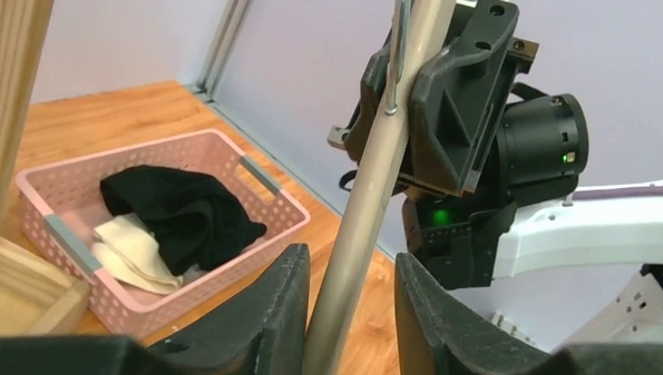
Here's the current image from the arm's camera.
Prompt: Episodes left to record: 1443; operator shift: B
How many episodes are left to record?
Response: 1443 episodes

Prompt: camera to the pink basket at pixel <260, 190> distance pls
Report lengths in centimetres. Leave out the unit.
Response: 74.8

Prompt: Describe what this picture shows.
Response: A wrist camera view shows dark gripper fingers around a beige rod, which another robot arm's black gripper also appears to hold, with a pink basket of black and cream cloth on a wooden surface behind.

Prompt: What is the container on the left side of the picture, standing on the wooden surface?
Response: It is a pink plastic basket with grey handles.

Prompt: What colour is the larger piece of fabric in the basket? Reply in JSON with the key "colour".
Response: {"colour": "black"}

